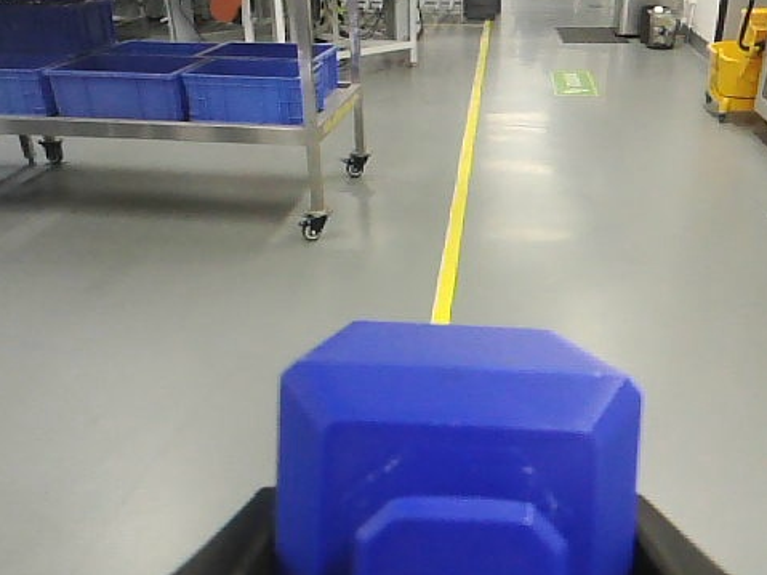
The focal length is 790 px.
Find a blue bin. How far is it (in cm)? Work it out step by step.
Location: (104, 84)
Edges: (51, 83), (182, 89)
Size in the image = sqrt((182 - 51)^2 + (89 - 83)^2) = 131 px
Real size ≈ 47.2 cm
Distance from the camera = focal length * real size / size in the image = 790 * 47.2 / 131 = 284.6 cm
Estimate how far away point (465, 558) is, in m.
0.09
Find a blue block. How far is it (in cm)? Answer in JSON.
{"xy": [457, 487], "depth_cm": 9.5}
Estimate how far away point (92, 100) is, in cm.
276.9
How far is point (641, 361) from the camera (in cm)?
215.0
